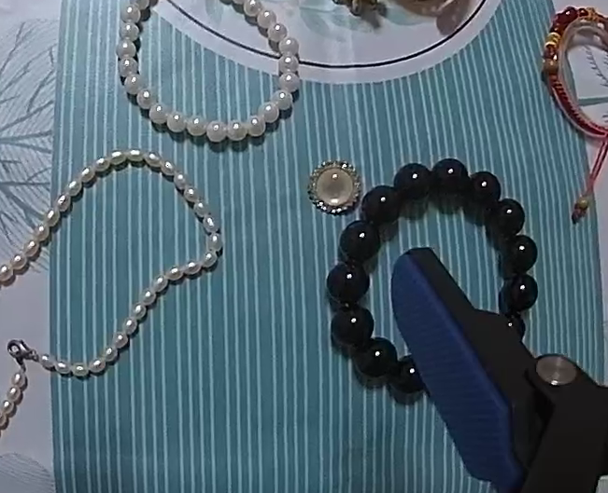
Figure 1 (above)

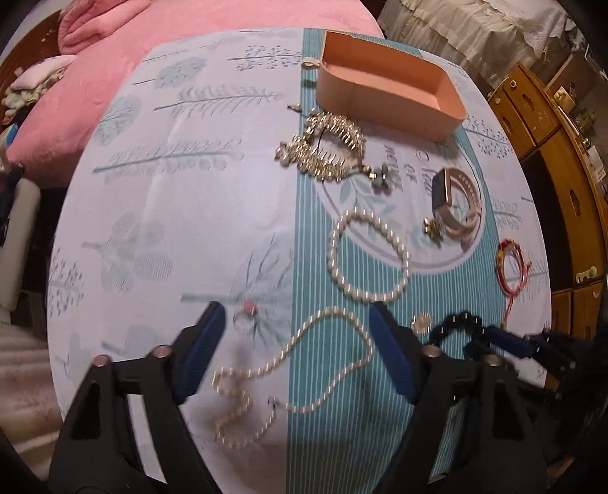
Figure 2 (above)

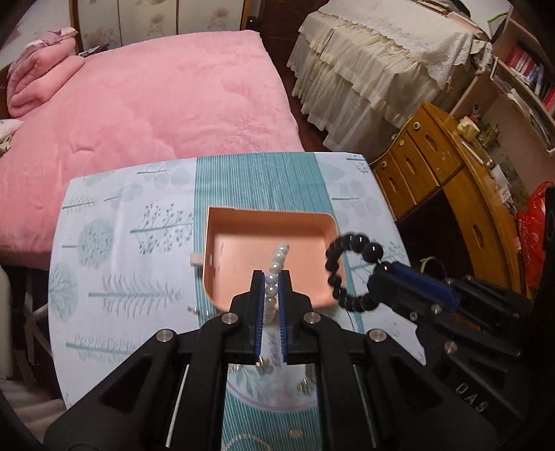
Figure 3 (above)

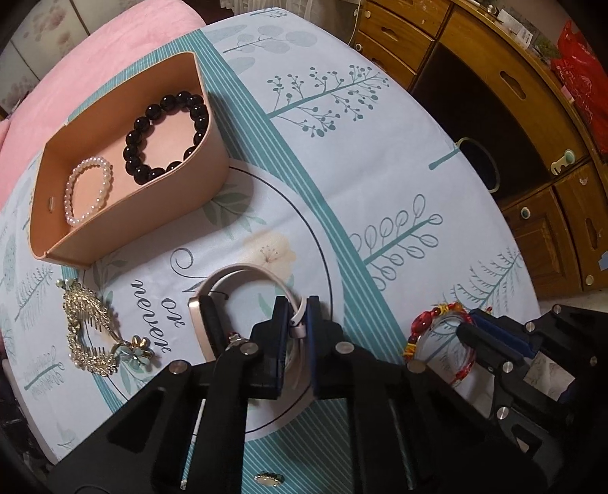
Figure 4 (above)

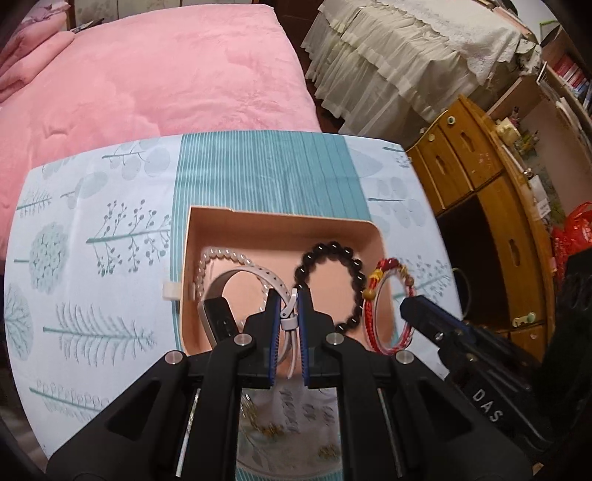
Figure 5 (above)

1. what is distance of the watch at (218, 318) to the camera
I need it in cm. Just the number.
12.6
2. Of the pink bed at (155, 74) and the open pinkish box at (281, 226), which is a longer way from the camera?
pink bed
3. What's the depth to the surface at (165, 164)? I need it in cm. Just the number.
23.1
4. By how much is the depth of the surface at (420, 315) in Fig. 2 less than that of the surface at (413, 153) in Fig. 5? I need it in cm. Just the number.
70.6
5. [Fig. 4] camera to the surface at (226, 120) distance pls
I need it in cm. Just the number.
16.1
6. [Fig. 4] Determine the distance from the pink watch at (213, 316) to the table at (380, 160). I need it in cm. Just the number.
14.9
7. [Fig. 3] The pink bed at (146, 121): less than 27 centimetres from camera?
No.
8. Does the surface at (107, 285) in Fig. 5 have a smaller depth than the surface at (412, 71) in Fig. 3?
Yes.
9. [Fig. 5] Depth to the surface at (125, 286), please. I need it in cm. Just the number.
17.2
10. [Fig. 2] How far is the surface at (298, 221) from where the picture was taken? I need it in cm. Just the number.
18.3
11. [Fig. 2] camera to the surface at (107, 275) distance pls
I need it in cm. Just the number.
15.8
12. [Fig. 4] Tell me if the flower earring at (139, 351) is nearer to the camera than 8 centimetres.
No.
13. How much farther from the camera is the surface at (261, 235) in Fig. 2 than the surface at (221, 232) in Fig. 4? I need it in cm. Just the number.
3.8
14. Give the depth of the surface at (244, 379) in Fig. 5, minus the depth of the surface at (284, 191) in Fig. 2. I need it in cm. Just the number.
-12.7
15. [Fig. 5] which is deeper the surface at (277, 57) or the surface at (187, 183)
surface at (277, 57)
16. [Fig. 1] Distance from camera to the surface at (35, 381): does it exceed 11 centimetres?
Yes.
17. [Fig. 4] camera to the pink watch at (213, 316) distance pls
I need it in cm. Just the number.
11.5
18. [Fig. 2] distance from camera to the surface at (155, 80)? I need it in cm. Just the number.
23.8
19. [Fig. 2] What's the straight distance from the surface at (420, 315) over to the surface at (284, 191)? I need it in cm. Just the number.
15.2
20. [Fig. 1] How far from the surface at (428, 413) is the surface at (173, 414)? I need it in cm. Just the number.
9.6
